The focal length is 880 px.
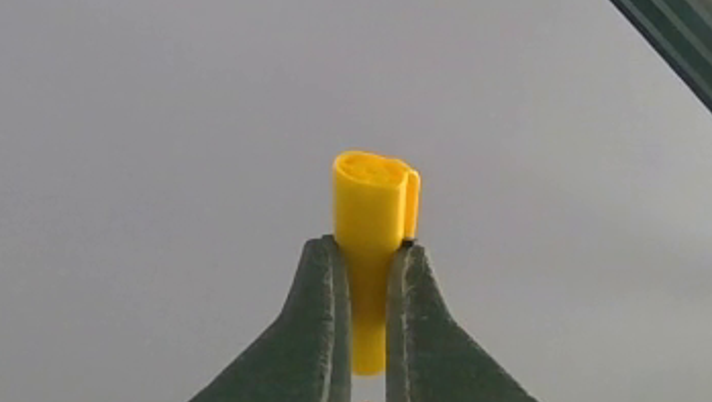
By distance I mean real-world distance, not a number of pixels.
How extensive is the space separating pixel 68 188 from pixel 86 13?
17.3 centimetres

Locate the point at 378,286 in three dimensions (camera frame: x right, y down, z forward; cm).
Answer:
(0.3, 1.1, 11.7)

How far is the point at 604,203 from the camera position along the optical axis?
0.896 m

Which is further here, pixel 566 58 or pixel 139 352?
pixel 566 58

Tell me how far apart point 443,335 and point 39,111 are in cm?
81.5

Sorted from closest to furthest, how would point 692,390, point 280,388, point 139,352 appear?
1. point 280,388
2. point 139,352
3. point 692,390

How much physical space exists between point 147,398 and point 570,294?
0.423 m

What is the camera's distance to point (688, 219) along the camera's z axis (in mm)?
905

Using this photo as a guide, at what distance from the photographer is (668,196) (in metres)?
0.904

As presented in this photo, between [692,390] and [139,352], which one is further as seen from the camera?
[692,390]

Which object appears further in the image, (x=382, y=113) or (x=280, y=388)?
(x=382, y=113)

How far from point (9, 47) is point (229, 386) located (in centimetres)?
84.2

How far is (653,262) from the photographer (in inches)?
35.34

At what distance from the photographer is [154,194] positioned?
85.3cm

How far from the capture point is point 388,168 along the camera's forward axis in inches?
5.56

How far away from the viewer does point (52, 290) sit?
0.834 meters

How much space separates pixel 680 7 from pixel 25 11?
2509 mm

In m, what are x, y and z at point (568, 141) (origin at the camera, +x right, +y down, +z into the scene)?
(0.220, -0.061, 0.896)

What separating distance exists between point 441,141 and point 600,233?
189 mm

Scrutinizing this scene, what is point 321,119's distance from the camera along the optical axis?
0.876 meters

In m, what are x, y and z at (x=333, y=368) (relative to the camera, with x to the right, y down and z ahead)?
(-0.002, 0.017, 0.092)

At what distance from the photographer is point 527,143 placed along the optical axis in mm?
892

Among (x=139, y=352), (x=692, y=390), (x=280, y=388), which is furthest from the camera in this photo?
(x=692, y=390)
